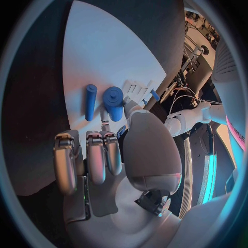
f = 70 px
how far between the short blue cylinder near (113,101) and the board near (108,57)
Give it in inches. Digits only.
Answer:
2.2
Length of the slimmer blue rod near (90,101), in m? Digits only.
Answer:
0.049
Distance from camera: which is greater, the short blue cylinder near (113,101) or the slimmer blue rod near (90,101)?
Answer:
short blue cylinder
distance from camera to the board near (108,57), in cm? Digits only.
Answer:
7.1
